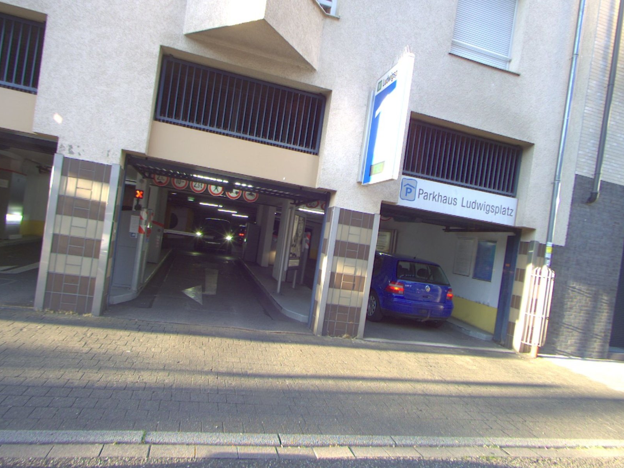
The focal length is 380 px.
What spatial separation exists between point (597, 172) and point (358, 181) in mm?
4876

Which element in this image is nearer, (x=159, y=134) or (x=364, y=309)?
(x=159, y=134)

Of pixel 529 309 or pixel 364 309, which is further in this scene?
pixel 529 309

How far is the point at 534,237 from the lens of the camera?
7380 mm

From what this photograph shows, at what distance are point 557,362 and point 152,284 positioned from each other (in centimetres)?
810

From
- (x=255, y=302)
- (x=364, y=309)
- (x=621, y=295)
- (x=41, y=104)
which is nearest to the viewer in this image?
(x=41, y=104)

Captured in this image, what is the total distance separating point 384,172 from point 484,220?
2.87 m

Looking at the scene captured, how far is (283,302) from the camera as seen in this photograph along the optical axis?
7884mm

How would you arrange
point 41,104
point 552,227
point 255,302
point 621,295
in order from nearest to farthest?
point 41,104 < point 552,227 < point 255,302 < point 621,295

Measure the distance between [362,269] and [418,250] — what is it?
564 cm

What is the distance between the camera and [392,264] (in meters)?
7.95

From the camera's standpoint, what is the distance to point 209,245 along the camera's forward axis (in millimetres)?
18581

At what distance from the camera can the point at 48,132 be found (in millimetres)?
5005

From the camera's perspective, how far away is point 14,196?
10.8 metres

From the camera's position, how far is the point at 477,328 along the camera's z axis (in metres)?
8.56

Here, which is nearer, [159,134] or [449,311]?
[159,134]

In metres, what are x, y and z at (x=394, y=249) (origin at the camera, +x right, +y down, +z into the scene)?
(2.64, 0.47, 12.55)

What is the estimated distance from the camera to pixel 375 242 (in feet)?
20.8

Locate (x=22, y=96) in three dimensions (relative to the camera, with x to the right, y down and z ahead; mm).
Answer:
(-3871, -1775, 5056)

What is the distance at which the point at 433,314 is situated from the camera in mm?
7674

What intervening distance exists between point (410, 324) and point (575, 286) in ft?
10.6

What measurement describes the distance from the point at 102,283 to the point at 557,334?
317 inches

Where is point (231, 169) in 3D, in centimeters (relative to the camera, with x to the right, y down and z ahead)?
(-123, -94, 584)
